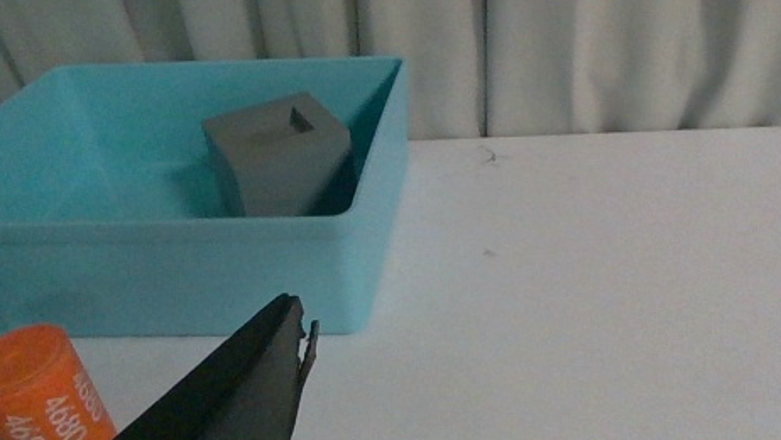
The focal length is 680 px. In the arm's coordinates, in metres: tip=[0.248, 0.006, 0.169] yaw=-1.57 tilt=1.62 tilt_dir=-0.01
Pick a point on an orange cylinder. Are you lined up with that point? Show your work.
Orange cylinder: at (32, 403)
Going straight down, the gripper lands: below the image
Offset right in the image: about -0.236 m
Offset up in the image: about 0.150 m
Image right, in the arm's axes = (cos(yaw), sin(yaw)) = (cos(-1.57), sin(-1.57)) = (0.001, -1.000)
Image up, in the arm's axes = (-sin(yaw), cos(yaw)) = (1.000, 0.001)
Move = offset right * image right + offset up * image up = -0.236 * (0.001, -1.000) + 0.150 * (1.000, 0.001) = (0.150, 0.236) m
Goal = tip + move = (0.248, 0.006) + (0.150, 0.236) = (0.398, 0.242) m
Distance to move = sqrt(0.150^2 + 0.236^2) = 0.280 m
Lined up (within 0.02 m)? 0.280 >= 0.02, so no
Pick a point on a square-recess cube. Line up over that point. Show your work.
Square-recess cube: at (276, 158)
Going straight down, the gripper lands: below the image
Offset right in the image: about -0.166 m
Offset up in the image: about 0.342 m
Image right, in the arm's axes = (cos(yaw), sin(yaw)) = (cos(-1.57), sin(-1.57)) = (0.001, -1.000)
Image up, in the arm's axes = (-sin(yaw), cos(yaw)) = (1.000, 0.001)
Move = offset right * image right + offset up * image up = -0.166 * (0.001, -1.000) + 0.342 * (1.000, 0.001) = (0.342, 0.166) m
Goal = tip + move = (0.248, 0.006) + (0.342, 0.166) = (0.590, 0.172) m
Distance to move = sqrt(0.342^2 + 0.166^2) = 0.380 m
Lined up before moving (within 0.02 m)? 0.380 >= 0.02, so no
